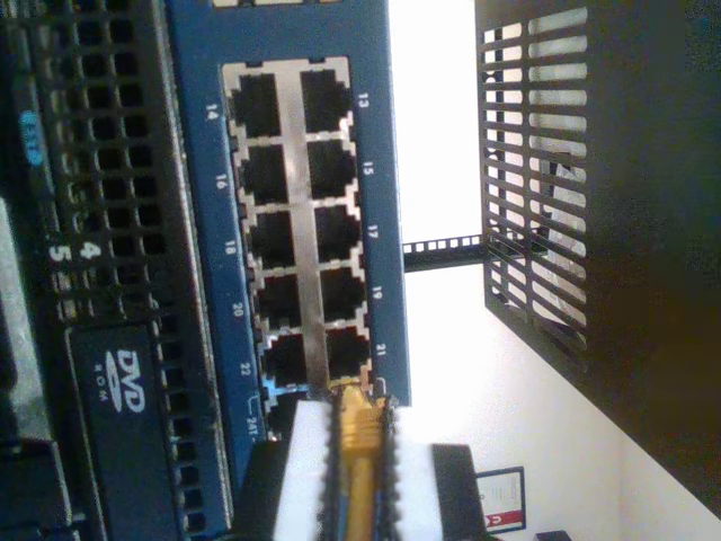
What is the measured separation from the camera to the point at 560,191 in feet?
1.369

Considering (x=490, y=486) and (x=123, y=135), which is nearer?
(x=123, y=135)

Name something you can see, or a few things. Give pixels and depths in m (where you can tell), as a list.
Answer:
- cable (358, 467)
- blue network switch (302, 215): 0.148 m

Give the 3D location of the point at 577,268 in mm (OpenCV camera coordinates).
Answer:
(123, 0, 405)

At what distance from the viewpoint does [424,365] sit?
2.804 m

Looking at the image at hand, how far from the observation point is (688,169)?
0.294 m

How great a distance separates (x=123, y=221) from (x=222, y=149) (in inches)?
0.97

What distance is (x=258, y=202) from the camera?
0.478 feet

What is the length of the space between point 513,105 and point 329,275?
1.183ft

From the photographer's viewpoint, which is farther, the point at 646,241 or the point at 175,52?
the point at 646,241

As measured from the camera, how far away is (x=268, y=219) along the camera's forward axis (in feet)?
0.482

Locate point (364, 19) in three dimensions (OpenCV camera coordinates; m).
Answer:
(-0.001, -0.051, 0.140)

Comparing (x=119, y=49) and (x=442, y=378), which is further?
(x=442, y=378)

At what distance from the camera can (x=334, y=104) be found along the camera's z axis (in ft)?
0.472

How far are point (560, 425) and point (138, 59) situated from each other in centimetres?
300.2

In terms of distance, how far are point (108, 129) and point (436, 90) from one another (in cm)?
78.4

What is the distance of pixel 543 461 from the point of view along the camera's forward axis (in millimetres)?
2946

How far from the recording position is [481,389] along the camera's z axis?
112.22 inches
